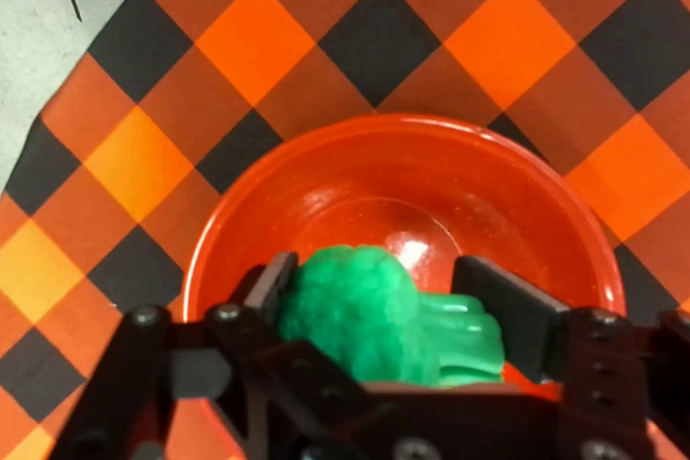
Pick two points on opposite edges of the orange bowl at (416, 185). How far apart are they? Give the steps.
Real span ≈ 14.3 cm
Edges: (210, 218), (590, 213)
Span in pixels = √((590 - 210)² + (218 - 213)²) = 380 px
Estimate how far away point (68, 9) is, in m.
1.02
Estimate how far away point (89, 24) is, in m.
1.03
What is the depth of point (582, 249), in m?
0.18
